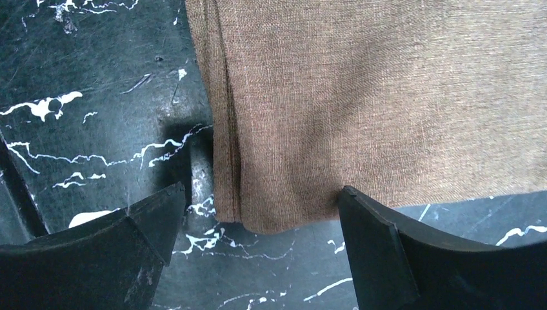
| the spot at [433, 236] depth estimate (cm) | 8 |
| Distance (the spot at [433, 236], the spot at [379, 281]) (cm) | 3 |
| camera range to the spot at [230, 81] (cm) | 14 |
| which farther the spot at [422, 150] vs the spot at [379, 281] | spot at [422, 150] |
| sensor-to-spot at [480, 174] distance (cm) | 16 |
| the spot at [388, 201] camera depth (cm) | 15 |
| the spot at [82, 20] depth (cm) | 14 |
